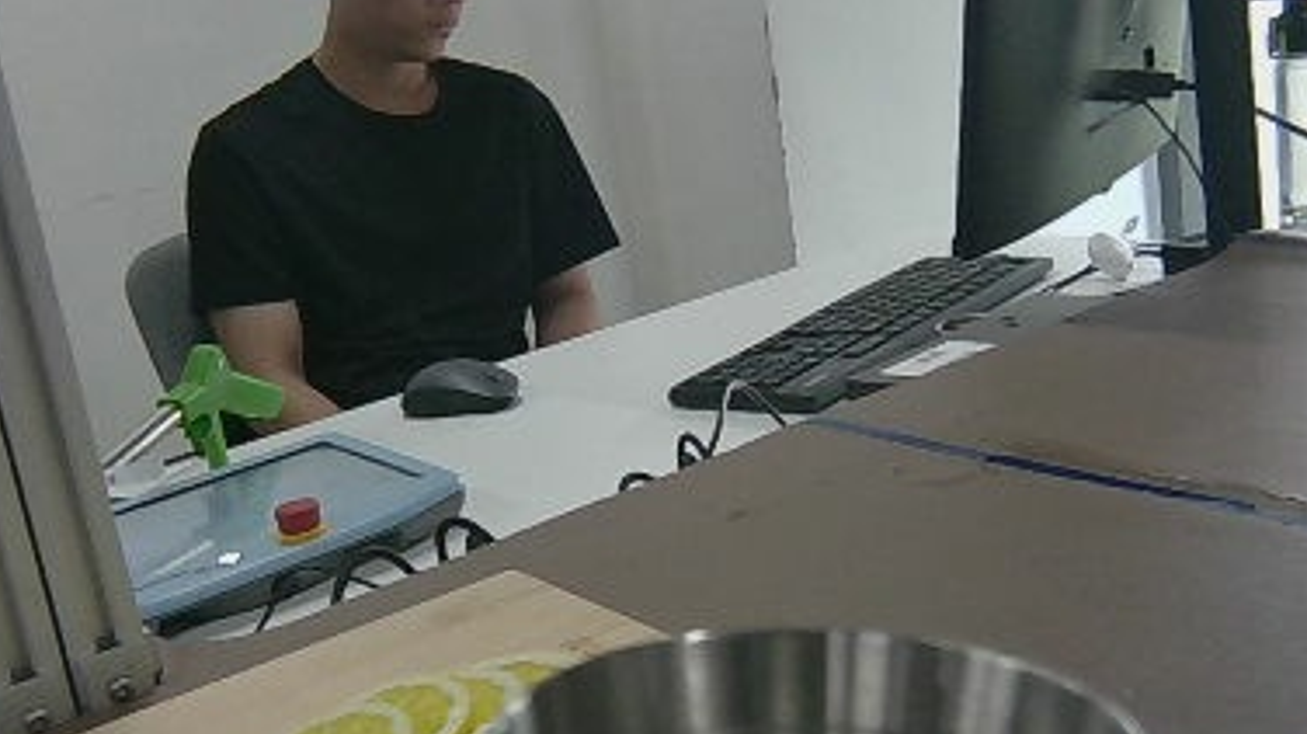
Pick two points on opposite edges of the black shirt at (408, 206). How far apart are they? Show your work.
True span ≈ 48.5 cm
Edge pixels: (193, 277), (574, 153)
Span in pixels = √((574 − 193)² + (277 − 153)²) = 401 px
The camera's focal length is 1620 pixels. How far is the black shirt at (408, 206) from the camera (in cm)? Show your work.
Depth = focal length × true span ÷ span in pixels = 1620 × 48.5 ÷ 401 = 195.9 cm
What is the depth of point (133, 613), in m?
0.620
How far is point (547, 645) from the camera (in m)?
0.588
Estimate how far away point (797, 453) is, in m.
0.813
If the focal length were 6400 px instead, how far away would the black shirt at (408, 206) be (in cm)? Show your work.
Depth = focal length × true span ÷ span in pixels = 6400 × 48.5 ÷ 401 = 774.1 cm
